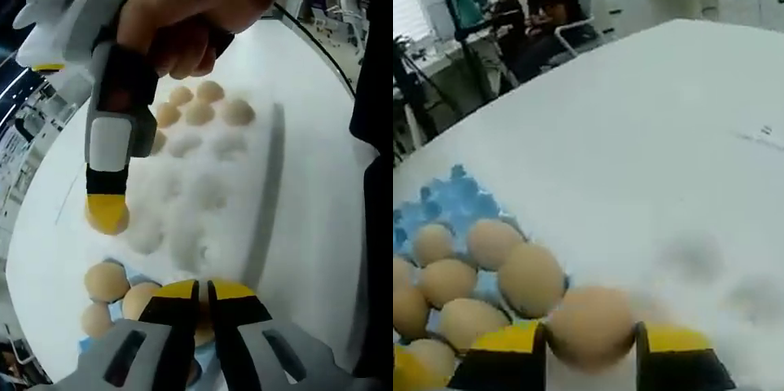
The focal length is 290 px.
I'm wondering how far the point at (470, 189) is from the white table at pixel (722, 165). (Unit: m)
0.265 m
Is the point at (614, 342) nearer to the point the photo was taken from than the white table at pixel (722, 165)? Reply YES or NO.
YES
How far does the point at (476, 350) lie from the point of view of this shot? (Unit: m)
0.075 m
